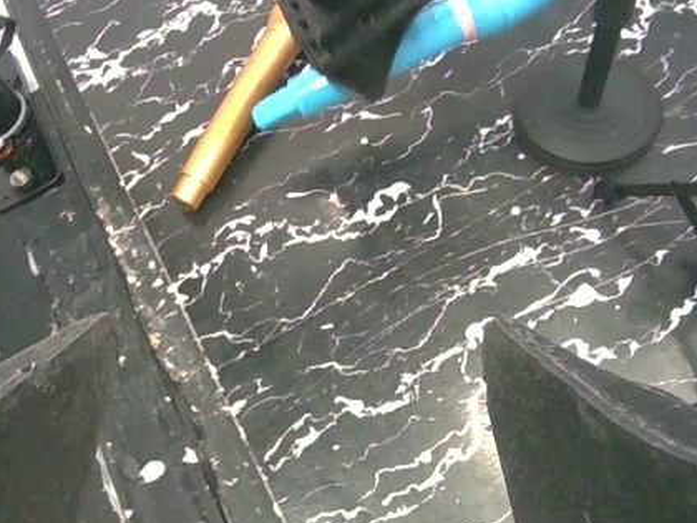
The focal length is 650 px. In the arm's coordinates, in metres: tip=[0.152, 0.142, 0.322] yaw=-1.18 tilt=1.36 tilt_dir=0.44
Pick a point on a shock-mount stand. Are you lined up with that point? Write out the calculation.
Shock-mount stand: at (598, 123)
Going straight down, the gripper lands at: (401, 499)
Error right in the picture ≈ 0.168 m
Error up in the picture ≈ 0.258 m
Picture right, in the arm's axes = (cos(yaw), sin(yaw)) = (cos(-1.18), sin(-1.18)) = (0.381, -0.925)
Picture up, in the arm's axes = (-sin(yaw), cos(yaw)) = (0.925, 0.381)
Move = error right × picture right + error up × picture up = 0.168 × (0.381, -0.925) + 0.258 × (0.925, 0.381) = (0.303, -0.057) m
Target = tip + move = (0.152, 0.142) + (0.303, -0.057) = (0.455, 0.085) m
Distance to move = √(0.303² + (-0.057)²) = 0.308 m
Lined up (within 0.02 m)? 0.308 ≥ 0.02, so no
